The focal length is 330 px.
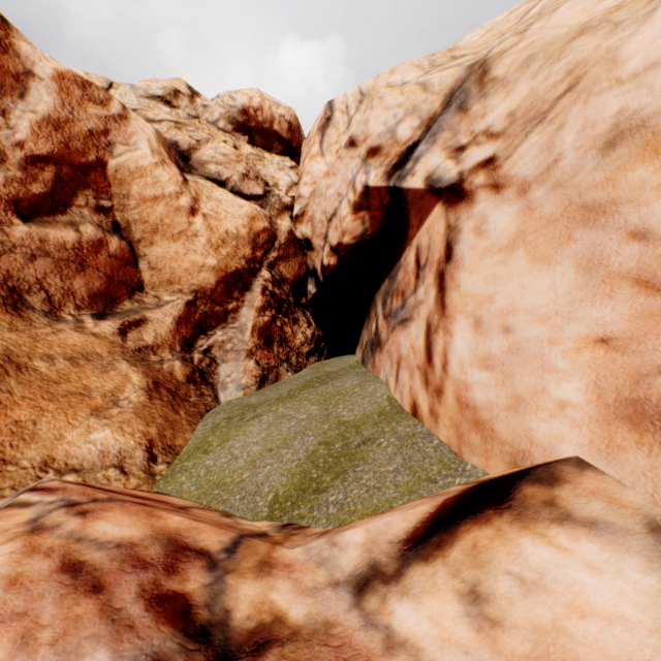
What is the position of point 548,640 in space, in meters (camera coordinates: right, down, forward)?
(1.32, 1.88, 2.00)

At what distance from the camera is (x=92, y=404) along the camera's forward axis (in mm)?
5953

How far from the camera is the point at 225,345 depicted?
9648 millimetres

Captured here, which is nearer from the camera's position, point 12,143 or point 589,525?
point 589,525

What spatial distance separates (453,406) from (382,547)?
8.05ft

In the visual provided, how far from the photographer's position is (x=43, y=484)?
4203mm

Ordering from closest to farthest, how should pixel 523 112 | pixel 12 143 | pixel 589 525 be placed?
1. pixel 589 525
2. pixel 523 112
3. pixel 12 143

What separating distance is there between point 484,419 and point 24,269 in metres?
8.27

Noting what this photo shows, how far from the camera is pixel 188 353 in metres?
8.84

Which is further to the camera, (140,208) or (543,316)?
(140,208)

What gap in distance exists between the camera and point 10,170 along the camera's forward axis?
20.1ft

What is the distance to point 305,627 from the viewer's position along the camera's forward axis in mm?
2371

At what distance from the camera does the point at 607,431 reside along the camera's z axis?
289 centimetres

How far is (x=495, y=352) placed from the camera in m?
4.17

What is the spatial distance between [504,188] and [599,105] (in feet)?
3.84

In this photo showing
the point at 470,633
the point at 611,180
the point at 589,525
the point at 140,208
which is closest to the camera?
the point at 470,633

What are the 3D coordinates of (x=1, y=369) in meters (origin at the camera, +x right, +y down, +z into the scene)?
(-5.08, 0.60, 5.11)

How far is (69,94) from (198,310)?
16.9ft

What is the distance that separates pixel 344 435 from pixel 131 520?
352cm

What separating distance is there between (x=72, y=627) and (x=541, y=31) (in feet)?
28.3

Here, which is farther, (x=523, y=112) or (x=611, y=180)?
(x=523, y=112)

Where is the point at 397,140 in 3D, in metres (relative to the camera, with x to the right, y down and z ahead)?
(1.39, -3.96, 6.91)

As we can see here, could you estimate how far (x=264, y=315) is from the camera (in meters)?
10.1
